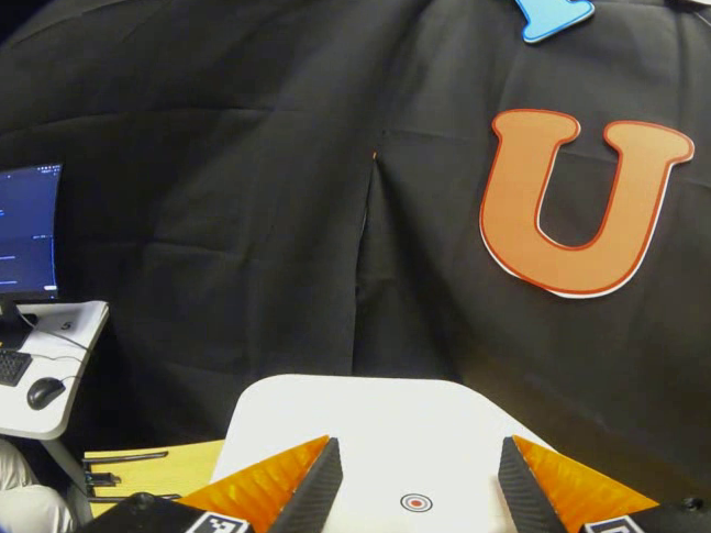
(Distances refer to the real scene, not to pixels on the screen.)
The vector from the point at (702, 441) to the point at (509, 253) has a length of forty centimetres.
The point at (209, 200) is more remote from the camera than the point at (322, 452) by fifty-six centimetres.
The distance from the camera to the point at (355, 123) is sixty-nine centimetres.
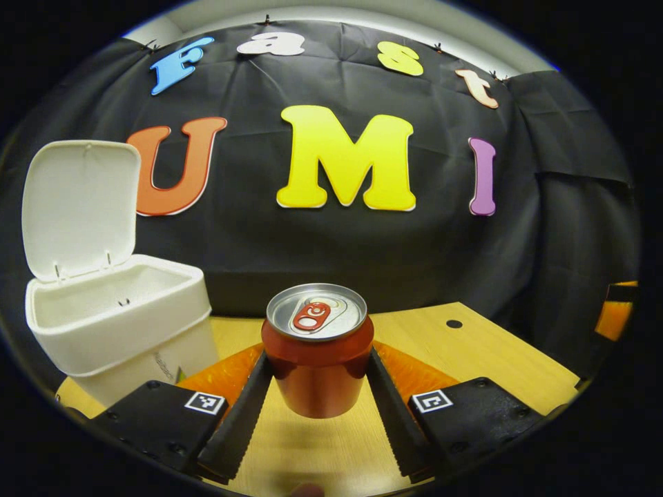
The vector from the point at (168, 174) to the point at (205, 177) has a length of eleven centimetres.
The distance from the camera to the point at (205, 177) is forty-two centimetres.
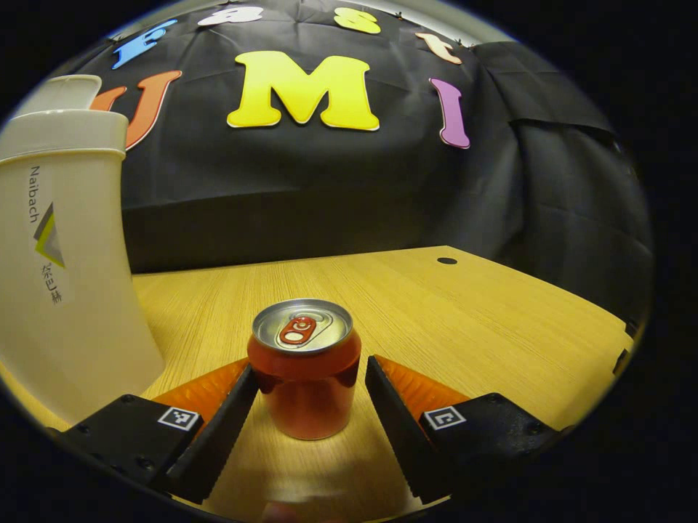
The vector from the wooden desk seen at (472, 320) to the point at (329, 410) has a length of twenty-six centimetres.
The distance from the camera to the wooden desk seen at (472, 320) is twenty-nine centimetres.
